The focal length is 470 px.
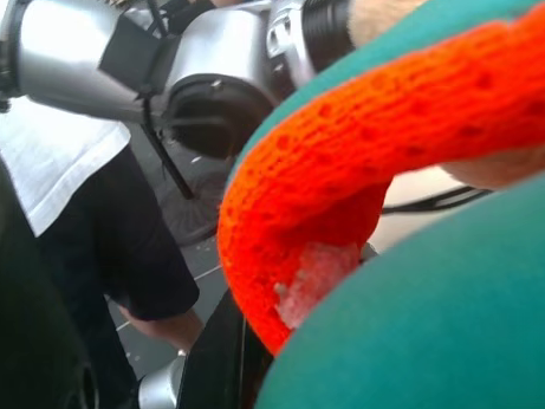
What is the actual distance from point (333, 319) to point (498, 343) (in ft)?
0.06

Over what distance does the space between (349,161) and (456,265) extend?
0.055 ft

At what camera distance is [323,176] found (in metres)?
0.06

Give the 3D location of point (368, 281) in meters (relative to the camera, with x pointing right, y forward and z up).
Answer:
(0.011, 0.054, -0.009)

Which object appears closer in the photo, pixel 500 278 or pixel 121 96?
pixel 500 278

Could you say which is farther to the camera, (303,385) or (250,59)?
(250,59)

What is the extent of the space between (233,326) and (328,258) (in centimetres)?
1.7

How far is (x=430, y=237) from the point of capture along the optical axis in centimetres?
5.3

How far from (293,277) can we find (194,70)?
19.1cm

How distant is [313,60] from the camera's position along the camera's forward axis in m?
0.23

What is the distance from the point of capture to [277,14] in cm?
23.8

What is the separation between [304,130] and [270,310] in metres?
0.03

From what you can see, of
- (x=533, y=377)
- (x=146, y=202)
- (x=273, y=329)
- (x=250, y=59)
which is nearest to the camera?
(x=533, y=377)

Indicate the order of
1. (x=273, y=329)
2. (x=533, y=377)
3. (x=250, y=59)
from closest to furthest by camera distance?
1. (x=533, y=377)
2. (x=273, y=329)
3. (x=250, y=59)

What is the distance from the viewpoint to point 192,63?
0.773ft

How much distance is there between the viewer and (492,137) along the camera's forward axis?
53mm

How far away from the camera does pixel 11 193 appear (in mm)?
205

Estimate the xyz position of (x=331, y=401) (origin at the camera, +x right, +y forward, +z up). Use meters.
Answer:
(0.006, 0.050, -0.021)

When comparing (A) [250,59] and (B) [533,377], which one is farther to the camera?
(A) [250,59]

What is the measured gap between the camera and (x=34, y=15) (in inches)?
9.76

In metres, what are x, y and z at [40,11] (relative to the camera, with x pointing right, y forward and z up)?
(-0.124, 0.249, 0.103)

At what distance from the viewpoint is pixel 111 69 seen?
0.828 feet
